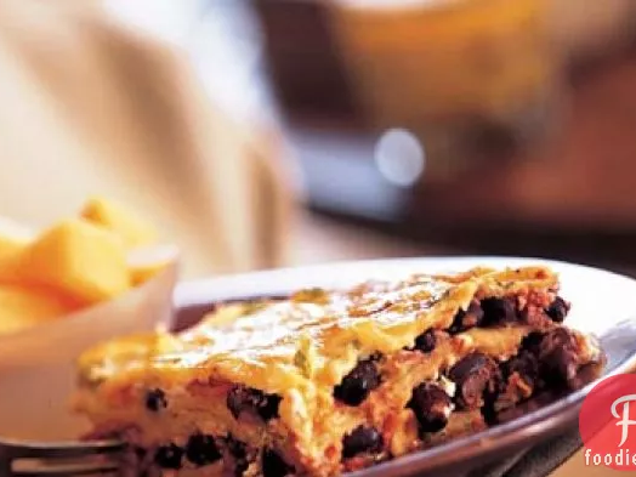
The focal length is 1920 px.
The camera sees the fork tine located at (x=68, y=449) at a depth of 45.1 cm.
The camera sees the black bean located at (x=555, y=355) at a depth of 39.6 cm.
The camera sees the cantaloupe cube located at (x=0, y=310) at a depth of 50.4 cm.
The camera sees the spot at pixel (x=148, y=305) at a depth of 50.1 cm.
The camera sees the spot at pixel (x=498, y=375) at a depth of 40.1 cm.
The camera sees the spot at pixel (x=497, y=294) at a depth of 40.8 cm.
